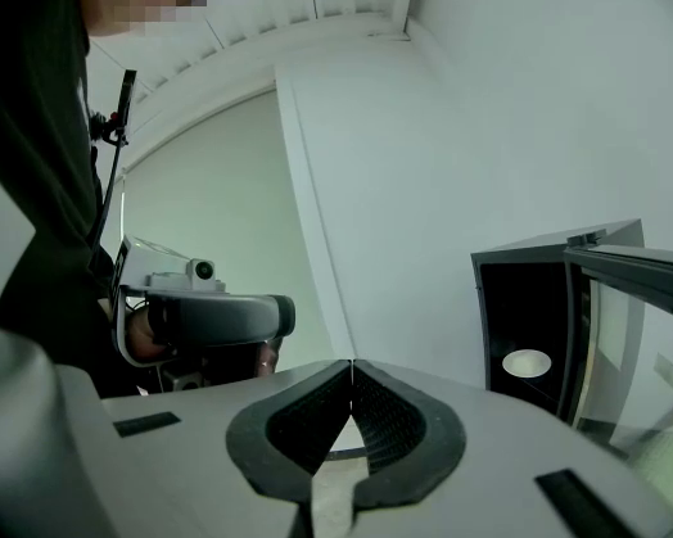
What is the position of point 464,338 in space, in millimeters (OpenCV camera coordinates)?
(632, 350, 821)

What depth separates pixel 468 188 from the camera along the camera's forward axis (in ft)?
2.638

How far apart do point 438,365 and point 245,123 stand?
1871 mm

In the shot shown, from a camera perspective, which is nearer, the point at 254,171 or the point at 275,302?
the point at 275,302

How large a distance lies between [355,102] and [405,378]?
126.0 cm

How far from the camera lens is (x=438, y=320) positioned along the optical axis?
0.838m

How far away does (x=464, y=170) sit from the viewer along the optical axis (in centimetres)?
80.3

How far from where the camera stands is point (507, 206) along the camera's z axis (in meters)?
0.755

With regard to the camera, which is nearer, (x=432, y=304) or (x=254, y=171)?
(x=432, y=304)

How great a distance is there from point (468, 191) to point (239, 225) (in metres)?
1.253

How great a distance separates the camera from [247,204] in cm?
106.0

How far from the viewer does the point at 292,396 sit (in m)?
0.068

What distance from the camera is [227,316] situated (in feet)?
0.293

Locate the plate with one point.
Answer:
[528, 364]

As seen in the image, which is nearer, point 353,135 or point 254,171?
point 353,135

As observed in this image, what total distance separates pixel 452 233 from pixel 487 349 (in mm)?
550

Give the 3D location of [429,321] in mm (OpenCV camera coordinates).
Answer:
(440, 253, 845)

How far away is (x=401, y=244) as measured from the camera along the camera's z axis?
858 mm
